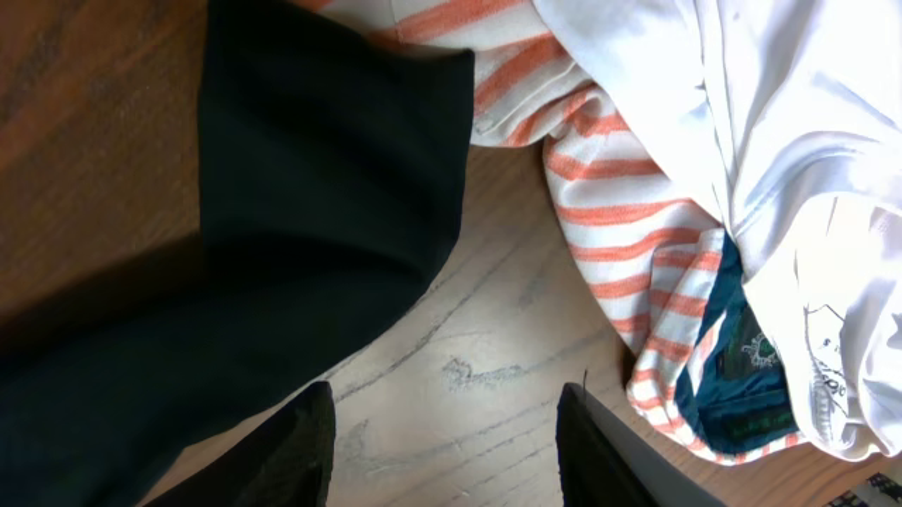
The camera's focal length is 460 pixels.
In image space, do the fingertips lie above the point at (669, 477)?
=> yes
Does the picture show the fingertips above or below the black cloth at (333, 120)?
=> below
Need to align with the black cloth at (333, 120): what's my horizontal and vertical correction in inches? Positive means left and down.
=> 1.7, -1.8
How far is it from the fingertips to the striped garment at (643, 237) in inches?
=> 6.0
